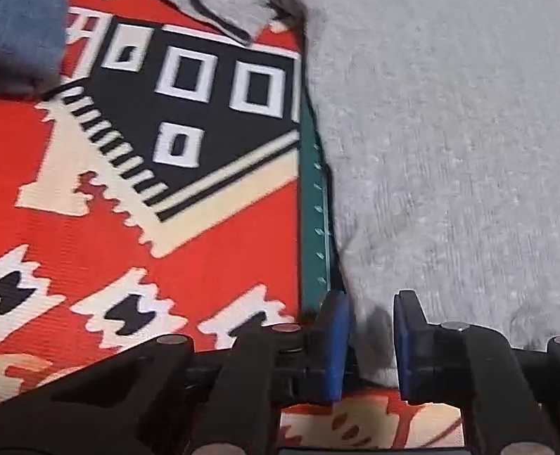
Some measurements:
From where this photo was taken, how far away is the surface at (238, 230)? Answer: Looks like 20.0 cm.
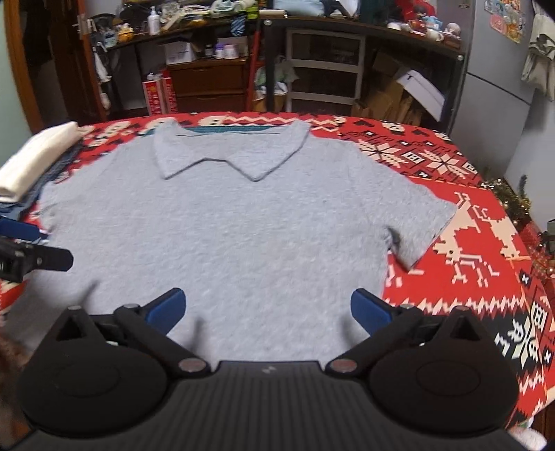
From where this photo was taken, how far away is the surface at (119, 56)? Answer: Looks like 152.8 cm.
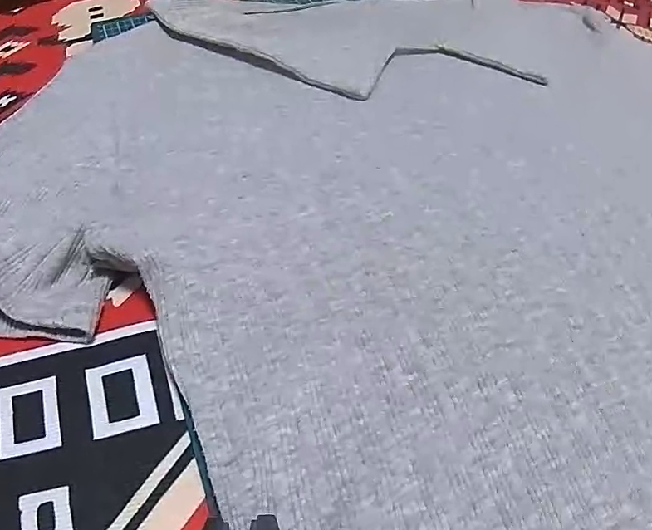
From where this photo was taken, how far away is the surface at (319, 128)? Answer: Looks like 30.6 cm.
